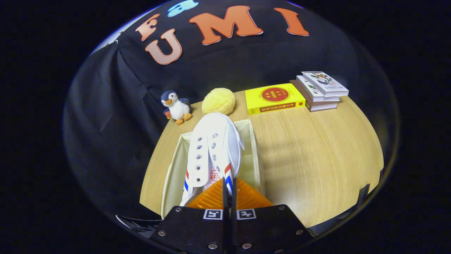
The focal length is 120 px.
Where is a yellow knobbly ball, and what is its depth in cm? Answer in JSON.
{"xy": [218, 101], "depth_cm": 47.6}
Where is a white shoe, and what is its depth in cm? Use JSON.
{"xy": [211, 151], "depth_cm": 15.7}
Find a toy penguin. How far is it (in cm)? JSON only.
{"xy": [175, 106], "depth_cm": 57.3}
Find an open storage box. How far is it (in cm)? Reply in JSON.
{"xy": [255, 155], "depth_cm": 18.3}
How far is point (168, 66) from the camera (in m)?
0.59
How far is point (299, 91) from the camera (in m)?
0.45
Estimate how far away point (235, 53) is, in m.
0.52
